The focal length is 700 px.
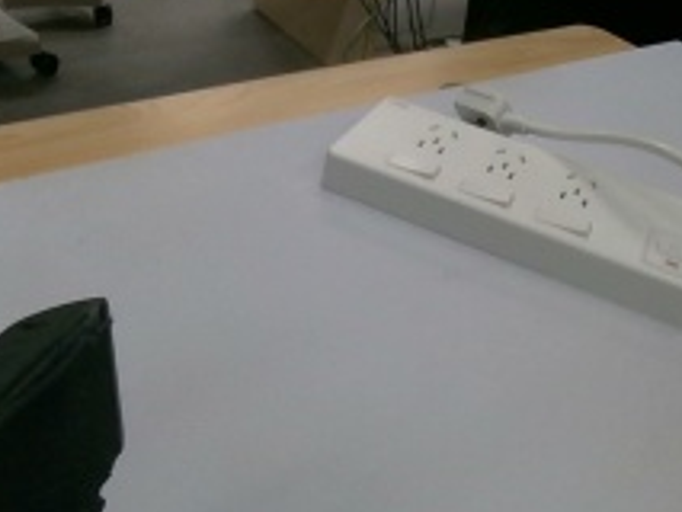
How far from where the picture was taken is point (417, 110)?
44.7 cm

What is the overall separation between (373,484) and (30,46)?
1.724m

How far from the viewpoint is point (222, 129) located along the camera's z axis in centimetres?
49.5

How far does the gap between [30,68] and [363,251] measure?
5.565 ft

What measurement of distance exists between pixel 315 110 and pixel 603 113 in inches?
8.69

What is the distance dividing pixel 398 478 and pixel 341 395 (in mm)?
46

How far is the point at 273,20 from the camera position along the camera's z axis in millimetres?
2183

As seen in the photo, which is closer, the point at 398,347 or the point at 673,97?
the point at 398,347

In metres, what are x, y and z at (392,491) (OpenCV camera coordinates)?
(0.020, 0.091, 0.263)

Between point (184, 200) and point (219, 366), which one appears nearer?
point (219, 366)

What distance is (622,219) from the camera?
380 mm

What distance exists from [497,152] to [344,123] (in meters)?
0.110

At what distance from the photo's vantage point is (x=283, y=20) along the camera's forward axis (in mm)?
2135

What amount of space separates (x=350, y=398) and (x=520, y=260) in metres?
0.136

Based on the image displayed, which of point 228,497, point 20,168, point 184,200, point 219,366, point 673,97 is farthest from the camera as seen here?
point 673,97

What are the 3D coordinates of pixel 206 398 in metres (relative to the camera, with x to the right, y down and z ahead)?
(-0.056, 0.060, 0.288)

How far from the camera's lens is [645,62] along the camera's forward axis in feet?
2.057

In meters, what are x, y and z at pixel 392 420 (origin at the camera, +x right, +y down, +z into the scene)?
(0.022, 0.069, 0.289)

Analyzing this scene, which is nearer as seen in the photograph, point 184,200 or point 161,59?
point 184,200

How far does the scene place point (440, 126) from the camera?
0.436m

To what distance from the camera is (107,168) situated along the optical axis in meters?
0.408

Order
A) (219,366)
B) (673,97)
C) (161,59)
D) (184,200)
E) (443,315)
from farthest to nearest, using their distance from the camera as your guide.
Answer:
(161,59) → (673,97) → (184,200) → (443,315) → (219,366)

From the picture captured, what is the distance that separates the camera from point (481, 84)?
54.9cm
